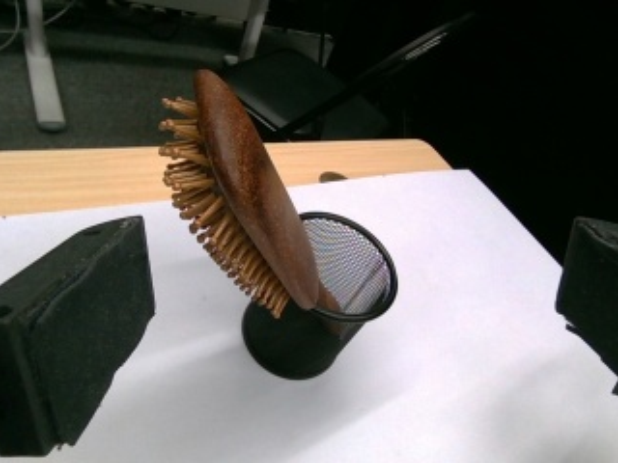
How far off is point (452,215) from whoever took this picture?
roughly 54.9 cm
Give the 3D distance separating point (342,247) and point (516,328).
roughly 25.6 cm
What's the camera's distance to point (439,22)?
roughly 125.3 cm
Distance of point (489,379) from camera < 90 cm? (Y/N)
Y
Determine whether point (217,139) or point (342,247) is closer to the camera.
point (217,139)
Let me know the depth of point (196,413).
roughly 27.9 cm
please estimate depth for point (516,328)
roughly 44.7 cm
